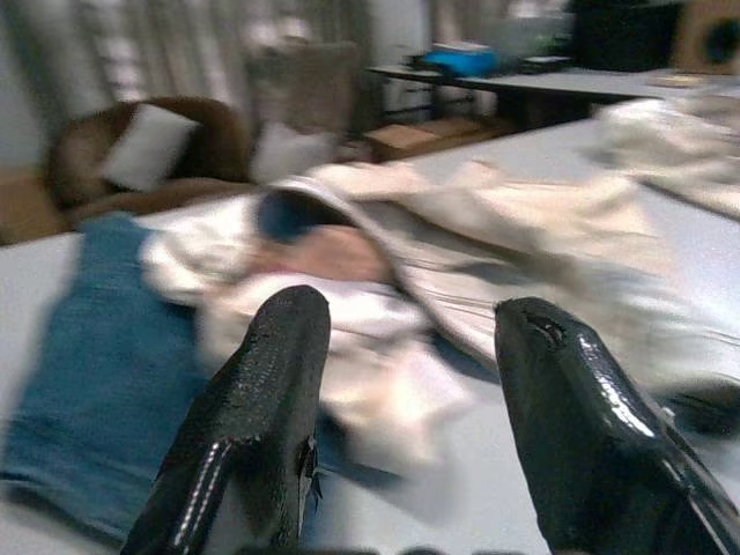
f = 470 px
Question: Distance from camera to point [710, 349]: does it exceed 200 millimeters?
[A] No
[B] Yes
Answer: B

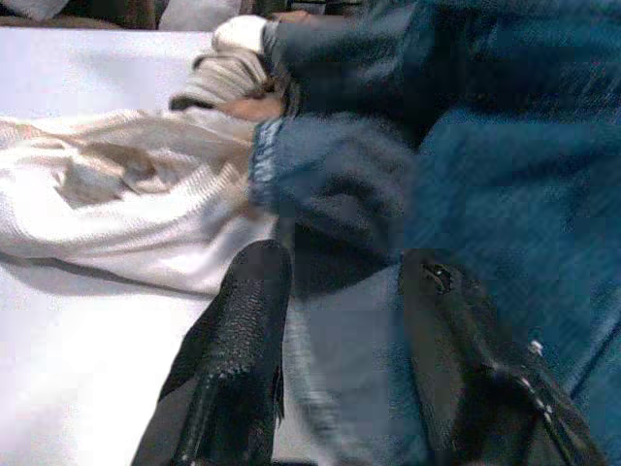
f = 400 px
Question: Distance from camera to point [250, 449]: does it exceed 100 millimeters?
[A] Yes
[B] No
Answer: B

